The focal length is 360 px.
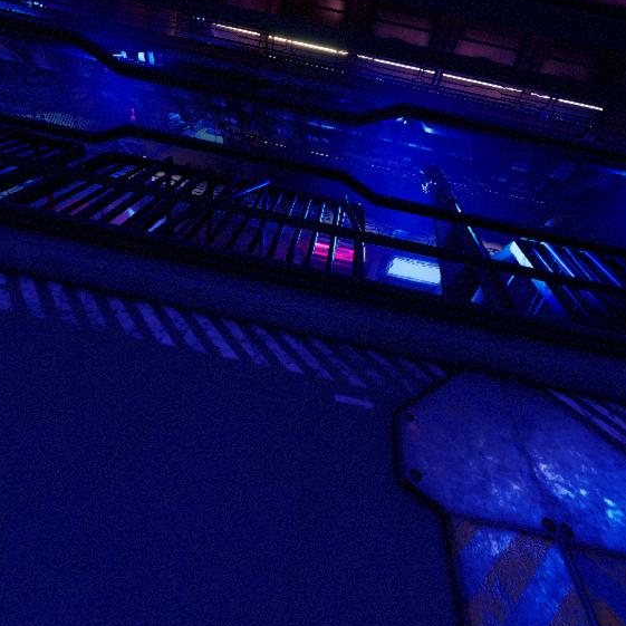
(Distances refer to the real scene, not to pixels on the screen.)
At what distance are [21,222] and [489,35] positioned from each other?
86.5 feet

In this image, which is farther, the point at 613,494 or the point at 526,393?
the point at 526,393

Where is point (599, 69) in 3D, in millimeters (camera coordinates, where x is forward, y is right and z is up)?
(20719, 16126, 13681)

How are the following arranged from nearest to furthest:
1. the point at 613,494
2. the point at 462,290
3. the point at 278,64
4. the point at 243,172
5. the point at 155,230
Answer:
the point at 613,494 → the point at 155,230 → the point at 462,290 → the point at 278,64 → the point at 243,172

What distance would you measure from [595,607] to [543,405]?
81 cm

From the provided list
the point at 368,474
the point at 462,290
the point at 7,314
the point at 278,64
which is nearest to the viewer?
the point at 368,474

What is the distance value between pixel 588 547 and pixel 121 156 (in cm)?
480

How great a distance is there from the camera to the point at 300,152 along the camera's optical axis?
949 inches

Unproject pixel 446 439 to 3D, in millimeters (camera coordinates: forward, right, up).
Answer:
(1450, 539, -510)

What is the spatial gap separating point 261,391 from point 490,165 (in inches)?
586

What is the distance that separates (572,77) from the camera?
827 inches

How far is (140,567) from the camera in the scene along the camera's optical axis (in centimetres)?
96

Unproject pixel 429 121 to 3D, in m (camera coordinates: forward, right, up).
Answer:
(1.40, 0.45, 0.74)

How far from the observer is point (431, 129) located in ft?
32.1

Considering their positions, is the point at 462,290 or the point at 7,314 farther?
the point at 462,290

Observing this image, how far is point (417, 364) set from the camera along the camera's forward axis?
181 centimetres

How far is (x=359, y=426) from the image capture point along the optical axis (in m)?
1.45

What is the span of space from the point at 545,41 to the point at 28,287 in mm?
27233

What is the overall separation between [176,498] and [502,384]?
5.01 feet

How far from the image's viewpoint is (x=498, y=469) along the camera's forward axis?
139 centimetres

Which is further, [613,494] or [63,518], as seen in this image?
[613,494]

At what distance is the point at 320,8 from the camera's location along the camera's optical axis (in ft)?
66.5

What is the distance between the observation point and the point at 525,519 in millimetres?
1248
